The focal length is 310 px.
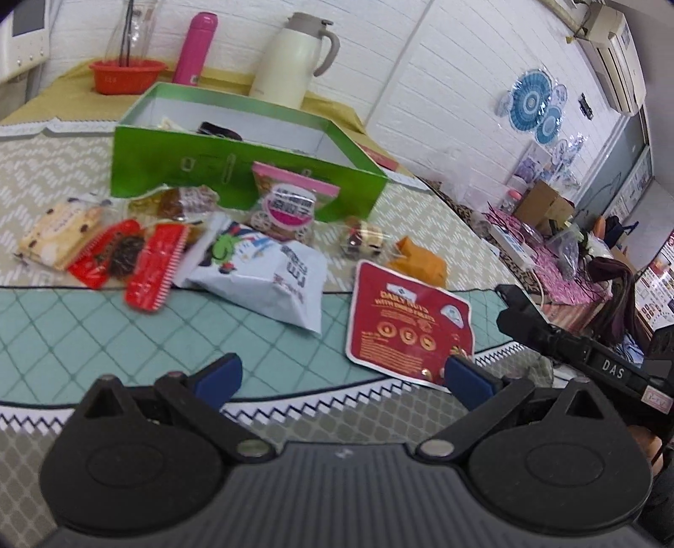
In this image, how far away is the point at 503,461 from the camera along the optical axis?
50 millimetres

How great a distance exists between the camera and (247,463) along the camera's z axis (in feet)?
0.176

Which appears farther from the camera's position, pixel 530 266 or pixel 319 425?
pixel 530 266

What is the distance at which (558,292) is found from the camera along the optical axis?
0.896 meters

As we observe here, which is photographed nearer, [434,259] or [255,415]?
[255,415]

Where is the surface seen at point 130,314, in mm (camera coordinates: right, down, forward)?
(-133, 21, 158)

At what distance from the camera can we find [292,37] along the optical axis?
533 mm

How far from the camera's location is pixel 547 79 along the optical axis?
95.7 centimetres

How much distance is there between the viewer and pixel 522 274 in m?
0.802

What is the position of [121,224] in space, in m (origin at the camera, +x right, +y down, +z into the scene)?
(-0.173, -0.042, 0.191)

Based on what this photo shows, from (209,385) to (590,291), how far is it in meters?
1.707

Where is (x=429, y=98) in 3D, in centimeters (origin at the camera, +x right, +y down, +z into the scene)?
(26.8, -59.9, 88.4)

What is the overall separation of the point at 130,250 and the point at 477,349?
1.016 ft

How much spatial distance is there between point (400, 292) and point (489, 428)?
22.0 centimetres

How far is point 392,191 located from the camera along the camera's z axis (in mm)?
523

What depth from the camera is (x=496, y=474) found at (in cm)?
4.7

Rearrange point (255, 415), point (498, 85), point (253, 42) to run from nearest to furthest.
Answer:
point (255, 415)
point (253, 42)
point (498, 85)

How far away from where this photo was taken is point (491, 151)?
1.168 m

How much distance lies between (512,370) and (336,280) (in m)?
0.205

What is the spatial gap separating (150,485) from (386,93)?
1002mm

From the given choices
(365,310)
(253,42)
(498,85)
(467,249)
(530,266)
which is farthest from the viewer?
(498,85)

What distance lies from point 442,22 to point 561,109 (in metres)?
0.887
